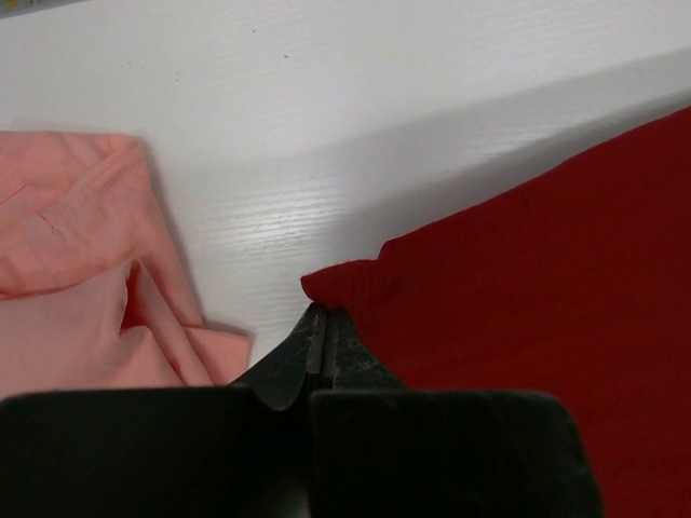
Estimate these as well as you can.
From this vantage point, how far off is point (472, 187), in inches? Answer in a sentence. The range from the camera to point (472, 187) is 9.5 in.
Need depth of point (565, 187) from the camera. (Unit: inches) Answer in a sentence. The depth of point (565, 187) is 8.4 in.
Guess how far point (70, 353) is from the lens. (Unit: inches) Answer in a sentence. From the lens, point (70, 353) is about 8.1 in away.
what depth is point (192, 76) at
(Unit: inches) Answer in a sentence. In camera coordinates, point (192, 76) has a depth of 9.3 in.
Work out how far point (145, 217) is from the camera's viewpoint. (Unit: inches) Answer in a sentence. Relative to the camera, point (145, 217) sits at a depth of 9.1 in.
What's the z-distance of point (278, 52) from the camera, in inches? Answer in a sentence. The distance from the camera to point (278, 52) is 9.2 in.
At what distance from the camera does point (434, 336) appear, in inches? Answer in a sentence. The estimated depth of point (434, 336) from the camera is 8.6 in.
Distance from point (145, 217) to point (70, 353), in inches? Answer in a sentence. A string stretched from point (70, 353) to point (145, 217) would measure 3.1 in.
